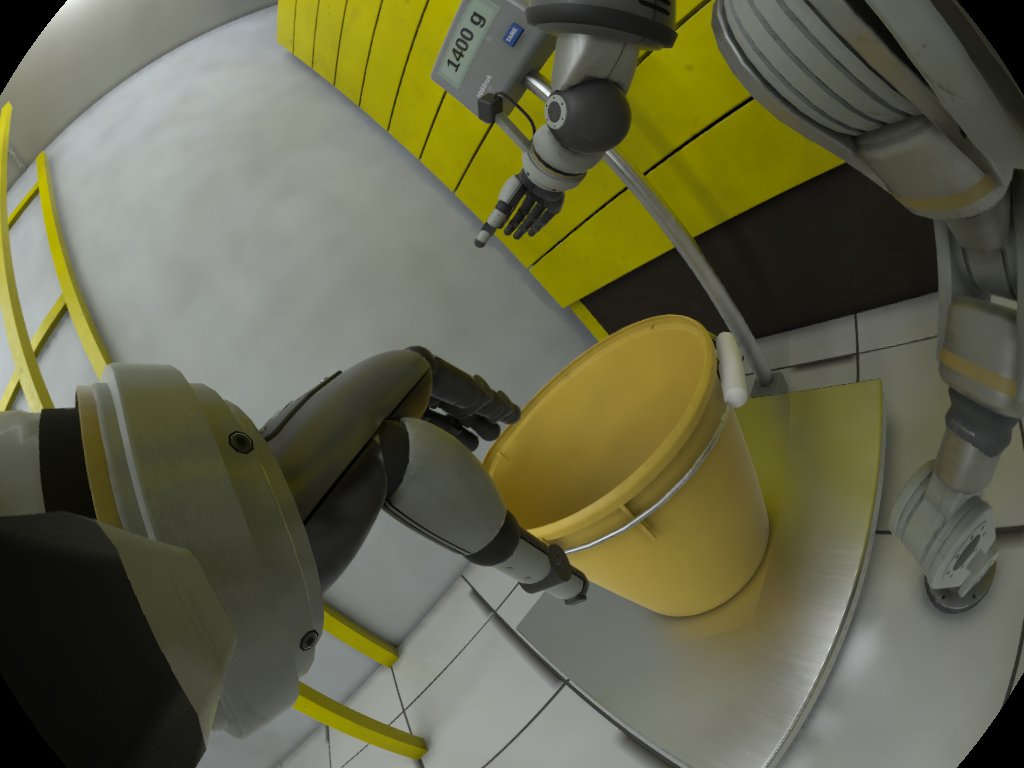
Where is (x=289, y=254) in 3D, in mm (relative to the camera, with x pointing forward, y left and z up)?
(803, 617, 359)

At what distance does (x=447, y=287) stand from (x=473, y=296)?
8.3 centimetres

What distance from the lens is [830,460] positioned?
303 mm

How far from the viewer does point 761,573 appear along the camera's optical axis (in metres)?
0.284

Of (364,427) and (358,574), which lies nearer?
(364,427)

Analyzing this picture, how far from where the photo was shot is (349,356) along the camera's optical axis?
0.852m

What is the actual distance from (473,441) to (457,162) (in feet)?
3.132

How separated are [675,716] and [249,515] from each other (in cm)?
41.9

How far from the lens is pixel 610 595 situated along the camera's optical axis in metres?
0.425

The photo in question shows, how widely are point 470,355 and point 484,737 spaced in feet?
3.013

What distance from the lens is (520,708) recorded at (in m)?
0.411

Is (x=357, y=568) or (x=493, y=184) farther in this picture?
(x=493, y=184)

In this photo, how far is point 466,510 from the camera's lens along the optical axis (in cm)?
7.9

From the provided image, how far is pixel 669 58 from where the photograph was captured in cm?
36.9

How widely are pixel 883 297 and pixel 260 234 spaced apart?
1.503 meters

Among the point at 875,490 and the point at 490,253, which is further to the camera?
the point at 490,253

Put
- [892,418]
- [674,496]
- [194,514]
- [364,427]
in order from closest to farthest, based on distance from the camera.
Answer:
[194,514]
[364,427]
[674,496]
[892,418]

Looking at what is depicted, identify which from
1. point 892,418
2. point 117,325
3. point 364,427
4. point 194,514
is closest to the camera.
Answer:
point 194,514

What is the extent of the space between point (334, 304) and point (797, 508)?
1.040 meters

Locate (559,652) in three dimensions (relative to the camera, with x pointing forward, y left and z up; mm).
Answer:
(395, -67, -377)

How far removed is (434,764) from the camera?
367mm

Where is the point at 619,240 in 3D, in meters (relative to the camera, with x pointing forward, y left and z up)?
(0.757, -0.252, 0.336)

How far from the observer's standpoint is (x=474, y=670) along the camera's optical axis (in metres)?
0.550
